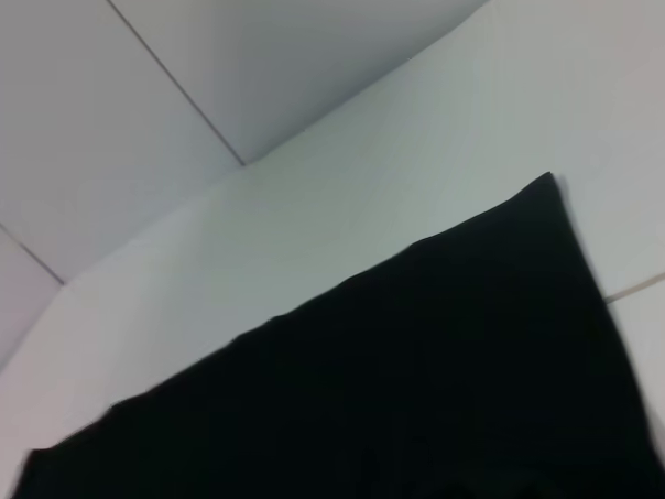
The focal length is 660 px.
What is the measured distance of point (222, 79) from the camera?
86.0cm

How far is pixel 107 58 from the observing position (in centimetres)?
86.1

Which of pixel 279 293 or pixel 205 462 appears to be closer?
pixel 205 462

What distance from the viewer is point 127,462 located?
1.640ft

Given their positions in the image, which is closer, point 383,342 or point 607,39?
point 383,342

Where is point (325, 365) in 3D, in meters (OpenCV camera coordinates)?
(-0.005, 0.074, 0.425)

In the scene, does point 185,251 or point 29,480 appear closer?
point 29,480

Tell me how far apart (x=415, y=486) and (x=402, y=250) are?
0.205m

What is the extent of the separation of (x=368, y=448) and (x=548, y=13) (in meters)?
0.494

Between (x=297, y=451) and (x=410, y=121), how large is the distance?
390 millimetres

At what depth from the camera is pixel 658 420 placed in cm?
25.4

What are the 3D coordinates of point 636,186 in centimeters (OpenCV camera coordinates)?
(16.9, -3.5, 37.0)

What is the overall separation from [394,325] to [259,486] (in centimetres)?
12.2

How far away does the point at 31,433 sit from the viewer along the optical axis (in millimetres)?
690

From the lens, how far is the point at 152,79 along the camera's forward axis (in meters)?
0.870

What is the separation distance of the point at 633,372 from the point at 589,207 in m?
0.131

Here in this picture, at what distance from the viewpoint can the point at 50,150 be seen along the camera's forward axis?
0.949 m

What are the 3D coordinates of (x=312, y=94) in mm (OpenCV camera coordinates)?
(-26, -199, 858)

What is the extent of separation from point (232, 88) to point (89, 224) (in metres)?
0.328

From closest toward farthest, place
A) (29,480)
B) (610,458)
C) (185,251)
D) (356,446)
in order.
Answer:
(610,458), (356,446), (29,480), (185,251)

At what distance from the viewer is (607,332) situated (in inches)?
11.87

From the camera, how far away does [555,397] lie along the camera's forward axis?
0.289 m

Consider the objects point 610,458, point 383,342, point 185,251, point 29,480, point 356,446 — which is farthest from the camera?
point 185,251
